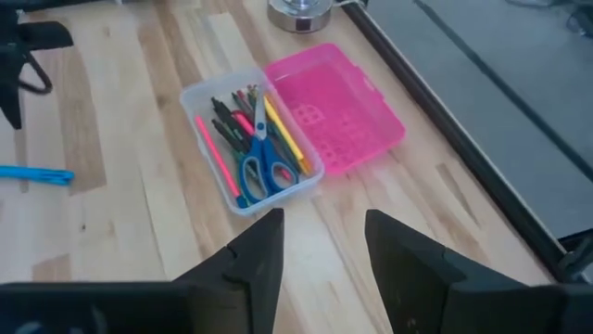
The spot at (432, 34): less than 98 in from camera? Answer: Yep
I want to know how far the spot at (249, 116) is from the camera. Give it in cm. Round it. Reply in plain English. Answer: The camera sees the spot at (249, 116) at a depth of 45 cm.
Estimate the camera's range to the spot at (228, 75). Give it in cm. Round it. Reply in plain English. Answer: The z-distance from the camera to the spot at (228, 75) is 46 cm.
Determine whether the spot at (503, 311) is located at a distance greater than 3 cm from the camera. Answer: Yep
